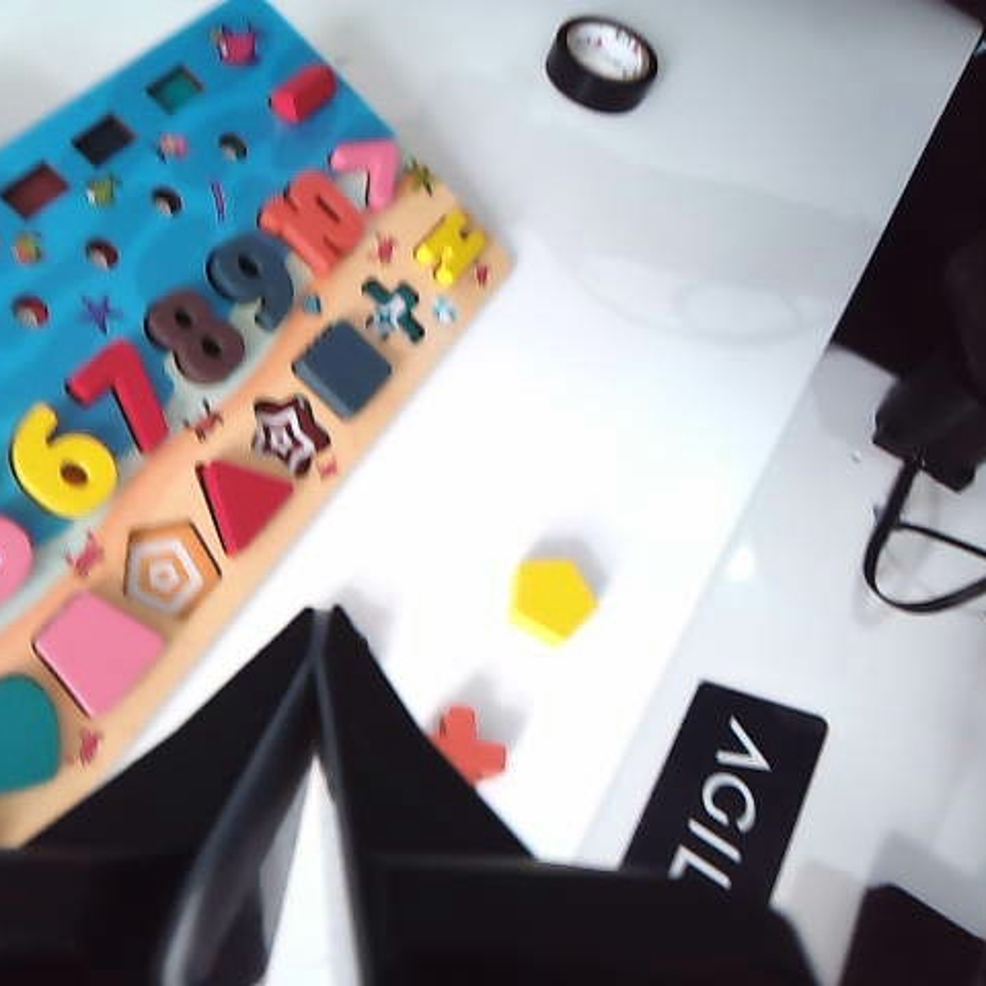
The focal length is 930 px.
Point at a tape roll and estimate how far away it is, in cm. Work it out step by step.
Position in the image: (602, 62)
Edge pixels: (553, 41), (650, 85)
Size in the image = √((650 − 553)² + (85 − 41)²) = 107 px
Real size ≈ 6.2 cm
Distance = focal length × real size ÷ size in the image = 930 × 6.2 ÷ 107 = 53.9 cm
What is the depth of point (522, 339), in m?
0.459
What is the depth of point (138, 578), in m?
0.342
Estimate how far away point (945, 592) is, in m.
0.510
